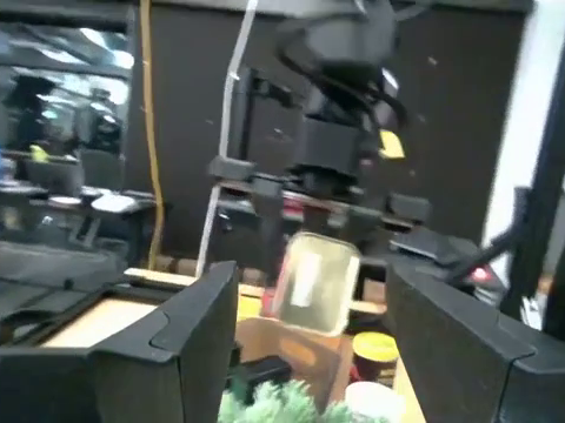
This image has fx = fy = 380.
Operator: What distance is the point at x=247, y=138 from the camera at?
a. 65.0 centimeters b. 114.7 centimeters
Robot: b
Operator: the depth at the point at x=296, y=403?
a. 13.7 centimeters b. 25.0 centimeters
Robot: b
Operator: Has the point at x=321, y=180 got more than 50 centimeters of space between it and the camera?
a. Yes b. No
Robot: b
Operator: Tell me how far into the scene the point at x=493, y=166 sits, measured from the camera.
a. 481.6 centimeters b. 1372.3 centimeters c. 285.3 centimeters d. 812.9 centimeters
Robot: c
